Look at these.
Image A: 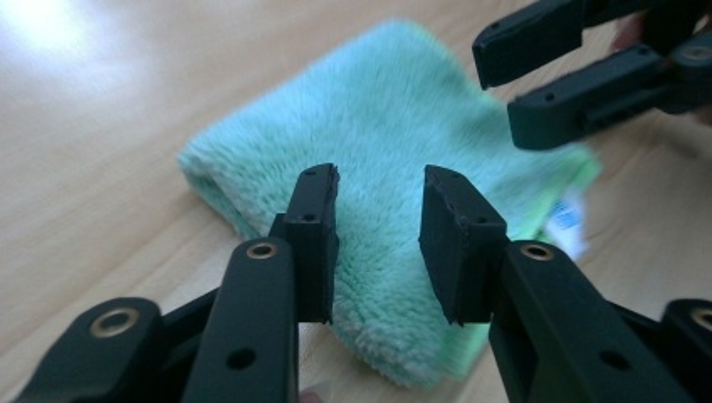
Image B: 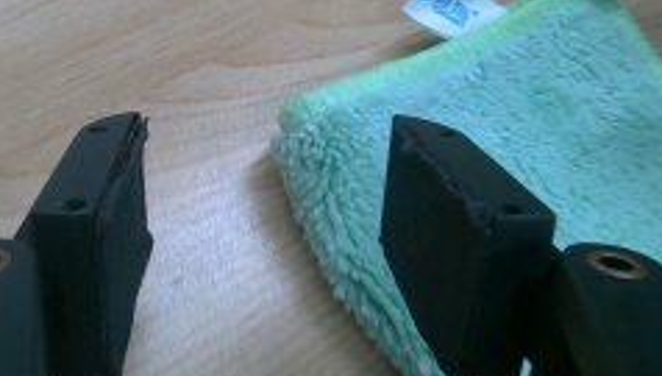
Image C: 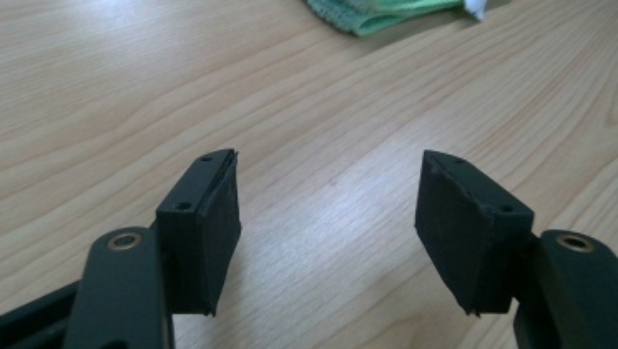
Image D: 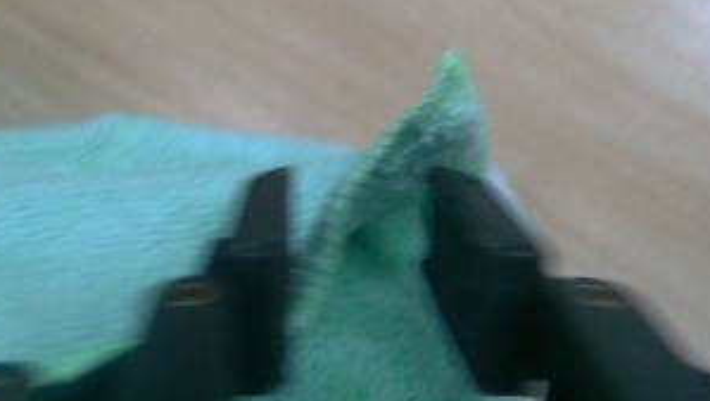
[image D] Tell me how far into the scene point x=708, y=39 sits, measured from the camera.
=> 176 mm
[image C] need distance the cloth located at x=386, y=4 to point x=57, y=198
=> 161 mm
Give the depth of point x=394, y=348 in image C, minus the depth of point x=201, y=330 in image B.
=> -22 mm
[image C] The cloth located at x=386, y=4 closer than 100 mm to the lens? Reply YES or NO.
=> NO
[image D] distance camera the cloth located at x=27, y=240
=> 117 mm
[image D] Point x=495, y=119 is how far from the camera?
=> 164 mm
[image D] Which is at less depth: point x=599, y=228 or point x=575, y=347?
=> Point x=575, y=347
